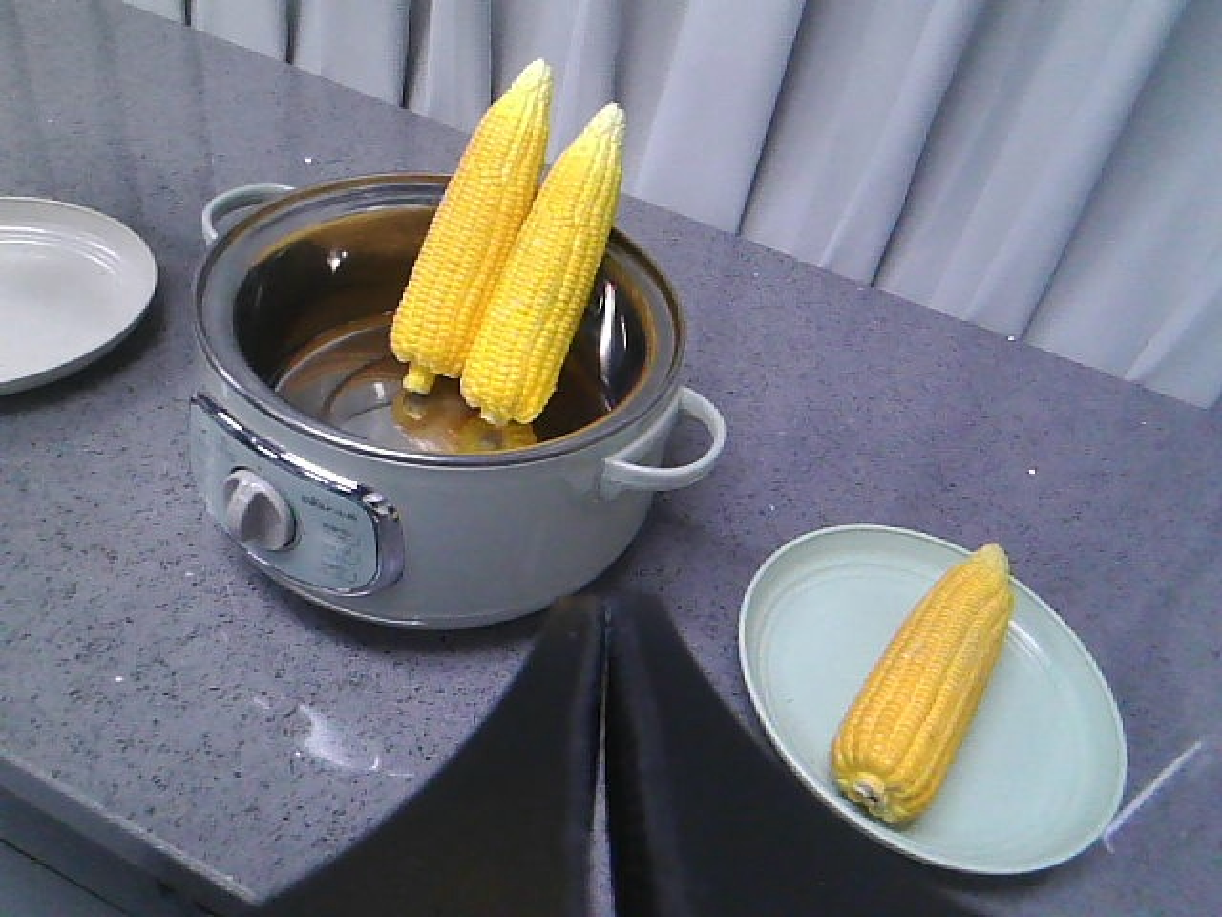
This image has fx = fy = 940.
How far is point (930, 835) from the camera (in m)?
0.437
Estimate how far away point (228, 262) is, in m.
0.461
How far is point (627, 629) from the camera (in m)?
0.104
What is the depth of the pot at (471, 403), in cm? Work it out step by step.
True size ≈ 23.7 cm
Opposite edges: (197, 392), (719, 413)
Apparent size = sqrt((719 - 197)^2 + (413 - 392)^2) = 522 px
Depth = focal length * true size / apparent size = 940 * 23.7 / 522 = 42.7 cm
